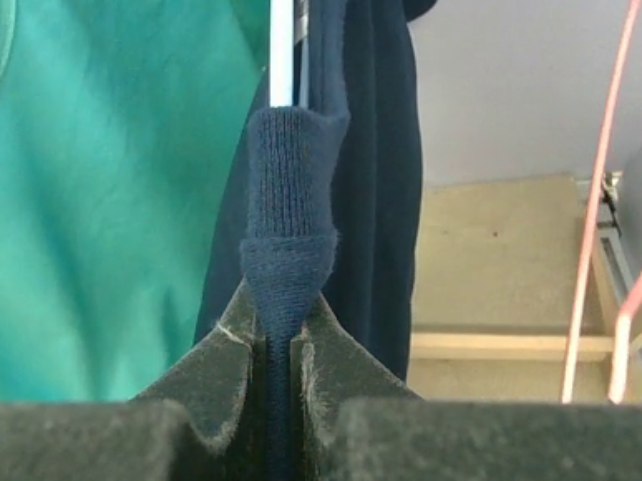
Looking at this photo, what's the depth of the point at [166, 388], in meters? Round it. approximately 0.08 meters
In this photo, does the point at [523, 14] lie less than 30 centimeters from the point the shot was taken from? no
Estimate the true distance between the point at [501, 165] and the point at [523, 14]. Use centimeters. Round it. approximately 21 centimeters
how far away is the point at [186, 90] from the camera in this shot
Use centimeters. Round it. approximately 40 centimeters
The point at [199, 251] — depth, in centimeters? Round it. approximately 50 centimeters
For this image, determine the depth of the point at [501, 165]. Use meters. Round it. approximately 0.71 meters
